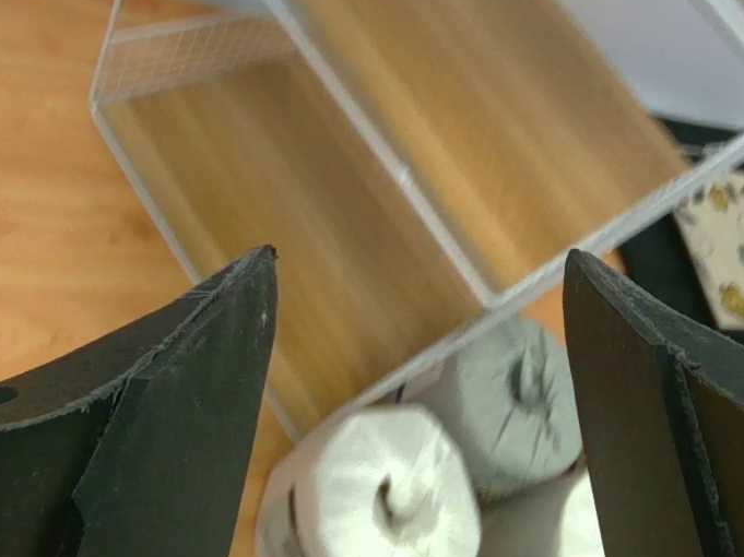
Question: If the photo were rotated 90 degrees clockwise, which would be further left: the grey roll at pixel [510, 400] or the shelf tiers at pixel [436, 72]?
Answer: the grey roll

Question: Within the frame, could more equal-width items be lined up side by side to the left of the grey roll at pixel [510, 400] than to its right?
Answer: yes

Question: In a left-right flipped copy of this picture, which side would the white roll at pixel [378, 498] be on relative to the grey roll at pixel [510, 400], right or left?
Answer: right

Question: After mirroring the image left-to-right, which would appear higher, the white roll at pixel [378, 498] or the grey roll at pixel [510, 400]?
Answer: the grey roll

